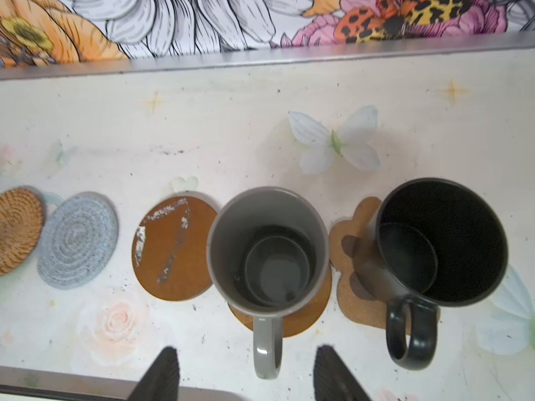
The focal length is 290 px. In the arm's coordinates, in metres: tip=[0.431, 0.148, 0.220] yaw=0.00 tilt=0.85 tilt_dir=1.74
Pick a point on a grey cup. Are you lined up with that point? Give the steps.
Grey cup: pixel (267, 213)
Spot straight below the gripper: (271, 339)
Offset right in the picture: about -0.004 m
Offset up in the picture: about 0.088 m
Picture right, in the arm's axes = (cos(yaw), sin(yaw)) = (cos(0.00), sin(0.00)) = (1.000, 0.000)
Picture up, in the arm's axes = (-sin(yaw), cos(yaw)) = (0.000, 1.000)
Move = offset right * picture right + offset up * picture up = -0.004 * (1.000, 0.000) + 0.088 * (0.000, 1.000) = (-0.004, 0.088) m
Goal = tip + move = (0.431, 0.148) + (-0.004, 0.088) = (0.427, 0.236) m
Length of the move = sqrt((-0.004)^2 + 0.088^2) = 0.088 m
Lined up (within 0.02 m)? 0.088 >= 0.02, so no
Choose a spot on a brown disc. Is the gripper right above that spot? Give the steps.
Brown disc: pixel (171, 233)
Spot straight below the gripper: (271, 339)
Offset right in the picture: about -0.119 m
Offset up in the picture: about 0.095 m
Picture right, in the arm's axes = (cos(yaw), sin(yaw)) = (cos(0.00), sin(0.00)) = (1.000, 0.000)
Picture up, in the arm's axes = (-sin(yaw), cos(yaw)) = (0.000, 1.000)
Move = offset right * picture right + offset up * picture up = -0.119 * (1.000, 0.000) + 0.095 * (0.000, 1.000) = (-0.119, 0.095) m
Goal = tip + move = (0.431, 0.148) + (-0.119, 0.095) = (0.312, 0.243) m
Length of the move = sqrt((-0.119)^2 + 0.095^2) = 0.152 m
Lined up (within 0.02 m)? 0.152 >= 0.02, so no
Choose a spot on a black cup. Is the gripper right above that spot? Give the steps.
Black cup: pixel (431, 248)
Spot straight below the gripper: (271, 339)
Offset right in the picture: about 0.146 m
Offset up in the picture: about 0.069 m
Picture right, in the arm's axes = (cos(yaw), sin(yaw)) = (cos(0.00), sin(0.00)) = (1.000, 0.000)
Picture up, in the arm's axes = (-sin(yaw), cos(yaw)) = (0.000, 1.000)
Move = offset right * picture right + offset up * picture up = 0.146 * (1.000, 0.000) + 0.069 * (0.000, 1.000) = (0.146, 0.069) m
Goal = tip + move = (0.431, 0.148) + (0.146, 0.069) = (0.577, 0.217) m
Length of the move = sqrt(0.146^2 + 0.069^2) = 0.161 m
Lined up (within 0.02 m)? 0.161 >= 0.02, so no
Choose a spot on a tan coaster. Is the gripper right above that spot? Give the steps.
Tan coaster: pixel (9, 222)
Spot straight below the gripper: (271, 339)
Offset right in the picture: about -0.349 m
Offset up in the picture: about 0.122 m
Picture right, in the arm's axes = (cos(yaw), sin(yaw)) = (cos(0.00), sin(0.00)) = (1.000, 0.000)
Picture up, in the arm's axes = (-sin(yaw), cos(yaw)) = (0.000, 1.000)
Move = offset right * picture right + offset up * picture up = -0.349 * (1.000, 0.000) + 0.122 * (0.000, 1.000) = (-0.349, 0.122) m
Goal = tip + move = (0.431, 0.148) + (-0.349, 0.122) = (0.082, 0.270) m
Length of the move = sqrt((-0.349)^2 + 0.122^2) = 0.370 m
Lined up (within 0.02 m)? 0.370 >= 0.02, so no
